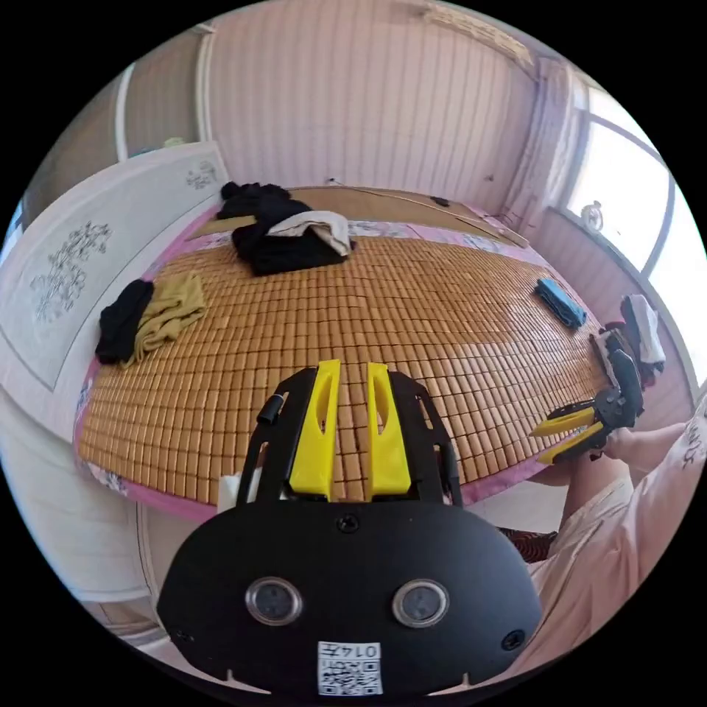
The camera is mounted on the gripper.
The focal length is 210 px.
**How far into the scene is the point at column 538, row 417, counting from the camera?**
35.0 centimeters or so.

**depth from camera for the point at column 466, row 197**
149.7 centimeters or so.

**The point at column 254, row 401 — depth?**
Somewhere near 33.5 centimeters.

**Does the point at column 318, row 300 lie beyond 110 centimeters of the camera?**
No

